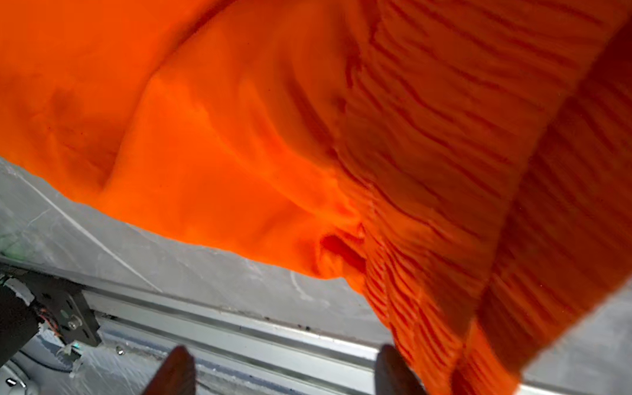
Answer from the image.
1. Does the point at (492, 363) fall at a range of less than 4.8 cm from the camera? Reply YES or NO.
NO
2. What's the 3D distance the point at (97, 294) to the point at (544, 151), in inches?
Looks like 14.6 in.
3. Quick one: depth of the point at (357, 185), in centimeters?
Its depth is about 11.3 cm.
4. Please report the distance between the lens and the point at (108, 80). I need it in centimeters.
It's about 19.6 cm away.
